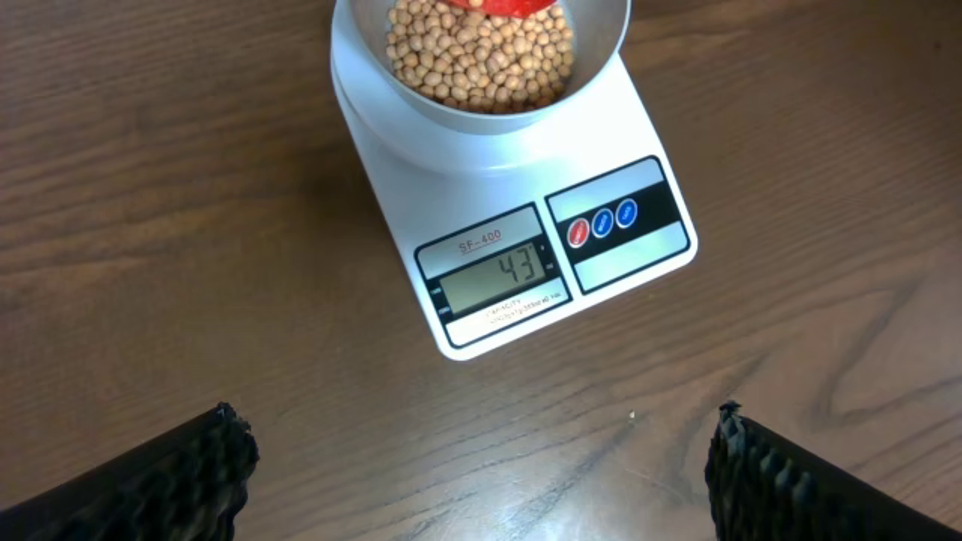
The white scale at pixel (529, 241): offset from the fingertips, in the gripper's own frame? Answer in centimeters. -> 2.3 centimeters to the right, 2.5 centimeters down, 16.3 centimeters forward
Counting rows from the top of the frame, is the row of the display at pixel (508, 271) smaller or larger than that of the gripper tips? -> smaller
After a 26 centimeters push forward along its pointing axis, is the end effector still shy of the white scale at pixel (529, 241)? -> no
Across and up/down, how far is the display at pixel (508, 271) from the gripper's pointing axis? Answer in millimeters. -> 12 millimeters to the right, 38 millimeters down
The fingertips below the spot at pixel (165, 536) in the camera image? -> no
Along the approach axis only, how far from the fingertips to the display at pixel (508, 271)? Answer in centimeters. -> 15.5 centimeters
